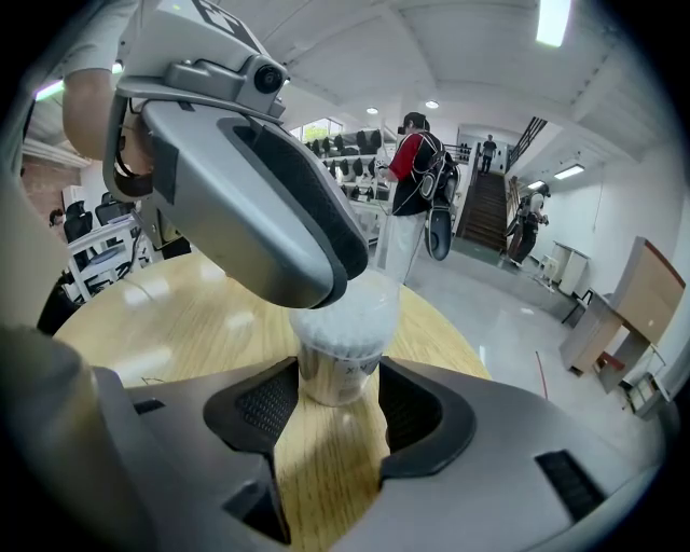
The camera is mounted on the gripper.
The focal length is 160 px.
Of the surface at (459, 228) and the surface at (469, 315), the shallower in depth is the surface at (469, 315).
The image puts the surface at (482, 230) at a depth of 3.4 m.
Along the camera's viewing axis, the surface at (443, 308) is 1.5 m out.
The surface at (459, 317) has a depth from the camera of 1.4 m.
Relative to the camera, the surface at (459, 307) sits at a depth of 1.5 m.
